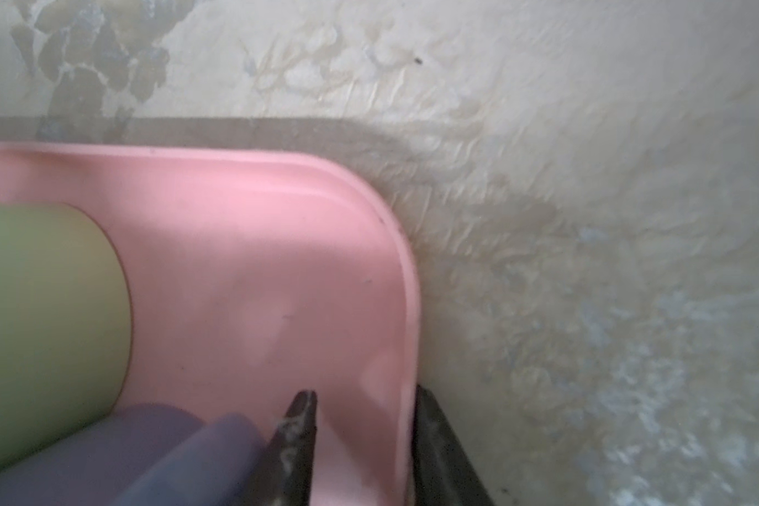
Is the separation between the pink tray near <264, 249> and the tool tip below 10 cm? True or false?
true
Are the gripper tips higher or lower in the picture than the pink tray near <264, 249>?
lower
